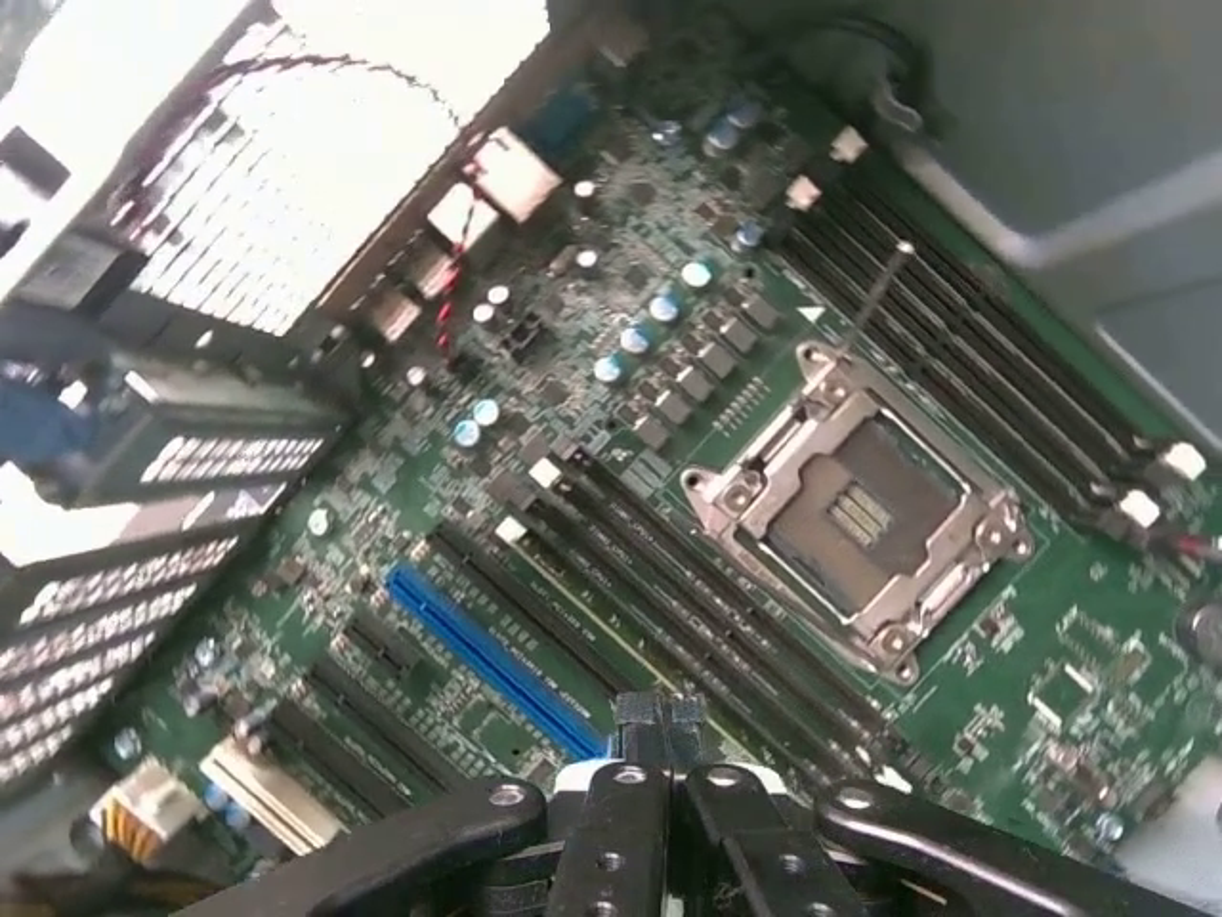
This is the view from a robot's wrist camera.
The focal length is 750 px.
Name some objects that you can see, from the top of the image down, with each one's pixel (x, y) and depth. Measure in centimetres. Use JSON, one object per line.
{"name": "silver capacitor", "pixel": [722, 136], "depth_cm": 23.7}
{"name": "silver capacitor", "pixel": [585, 191], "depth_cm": 23.3}
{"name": "black RAM slot", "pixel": [835, 243], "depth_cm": 24.1}
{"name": "silver capacitor", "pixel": [587, 260], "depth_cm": 23.3}
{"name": "silver capacitor", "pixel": [484, 316], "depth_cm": 23.5}
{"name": "black RAM slot", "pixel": [961, 325], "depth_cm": 24.1}
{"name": "green motherboard", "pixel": [623, 344], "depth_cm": 23.9}
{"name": "silver capacitor", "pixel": [417, 379], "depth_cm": 23.5}
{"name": "black RAM slot", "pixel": [963, 402], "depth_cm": 24.4}
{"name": "black RAM slot", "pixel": [615, 493], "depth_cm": 24.3}
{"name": "silver CPU socket", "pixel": [852, 507], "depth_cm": 24.7}
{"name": "black RAM slot", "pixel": [480, 568], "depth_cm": 23.9}
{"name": "blue PCIe slot", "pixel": [407, 587], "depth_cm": 24.2}
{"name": "black RAM slot", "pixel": [369, 633], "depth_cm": 24.0}
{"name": "black RAM slot", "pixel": [699, 665], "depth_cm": 24.8}
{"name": "black RAM slot", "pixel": [327, 677], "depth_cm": 24.1}
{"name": "black RAM slot", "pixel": [758, 694], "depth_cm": 24.6}
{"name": "black RAM slot", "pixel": [816, 705], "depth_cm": 24.5}
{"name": "black RAM slot", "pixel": [291, 726], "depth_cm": 24.3}

